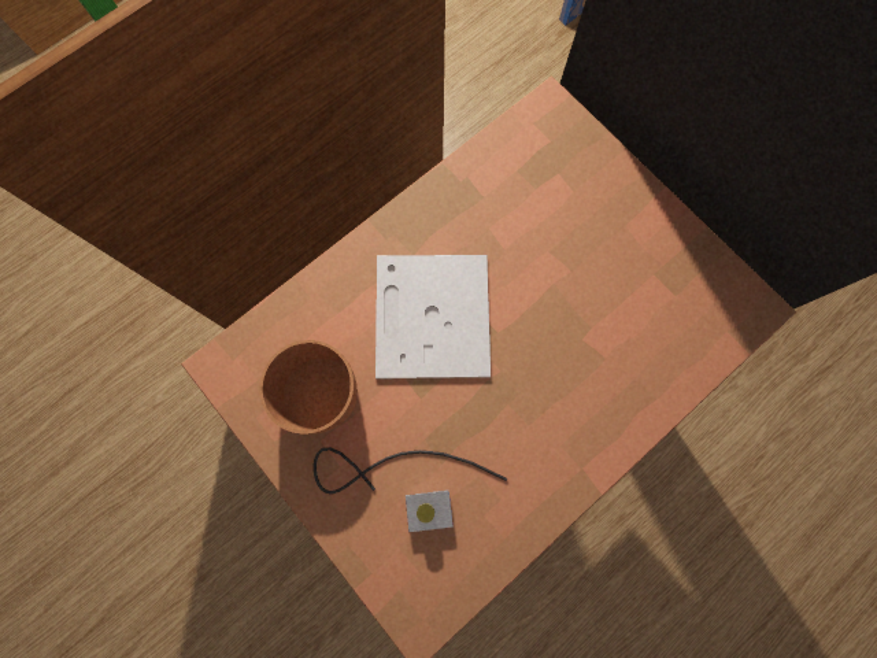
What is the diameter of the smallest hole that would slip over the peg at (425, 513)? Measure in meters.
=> 0.026 m.
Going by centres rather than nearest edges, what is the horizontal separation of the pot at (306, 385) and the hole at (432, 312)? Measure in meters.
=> 0.220 m.
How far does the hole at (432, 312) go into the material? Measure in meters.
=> 0.006 m.
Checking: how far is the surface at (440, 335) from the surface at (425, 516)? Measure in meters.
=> 0.278 m.
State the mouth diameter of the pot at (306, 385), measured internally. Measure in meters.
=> 0.125 m.
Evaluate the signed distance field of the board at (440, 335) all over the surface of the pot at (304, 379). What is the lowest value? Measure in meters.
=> 0.031 m.
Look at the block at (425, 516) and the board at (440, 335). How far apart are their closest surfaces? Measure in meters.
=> 0.172 m.
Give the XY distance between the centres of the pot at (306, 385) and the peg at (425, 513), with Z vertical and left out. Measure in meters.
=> 0.245 m.
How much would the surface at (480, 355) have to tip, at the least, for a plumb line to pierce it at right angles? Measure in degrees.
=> 0 degrees.
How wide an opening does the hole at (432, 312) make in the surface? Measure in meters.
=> 0.024 m.
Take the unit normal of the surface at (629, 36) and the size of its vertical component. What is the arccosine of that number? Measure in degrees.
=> 90 degrees.
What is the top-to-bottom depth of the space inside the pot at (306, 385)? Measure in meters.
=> 0.087 m.
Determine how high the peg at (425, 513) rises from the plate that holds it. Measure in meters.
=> 0.025 m.
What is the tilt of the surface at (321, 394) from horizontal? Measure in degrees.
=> 0 degrees.
